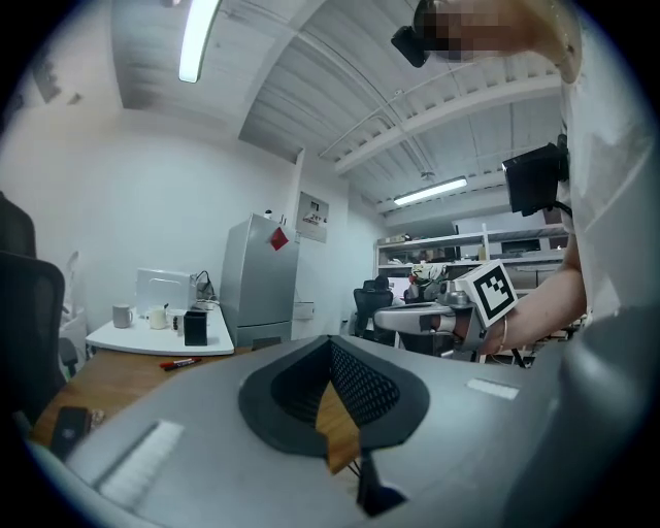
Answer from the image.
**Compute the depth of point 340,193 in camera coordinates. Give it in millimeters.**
Point 340,193 is at a depth of 2350 mm.

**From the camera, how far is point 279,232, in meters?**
The depth of point 279,232 is 1.265 m.

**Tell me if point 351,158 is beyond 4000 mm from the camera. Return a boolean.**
False

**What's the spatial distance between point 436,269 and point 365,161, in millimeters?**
Point 365,161 lies at a distance from point 436,269 of about 1985 mm.

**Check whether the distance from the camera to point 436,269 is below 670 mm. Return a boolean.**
False

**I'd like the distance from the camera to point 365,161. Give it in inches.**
The z-distance from the camera to point 365,161 is 85.4 in.

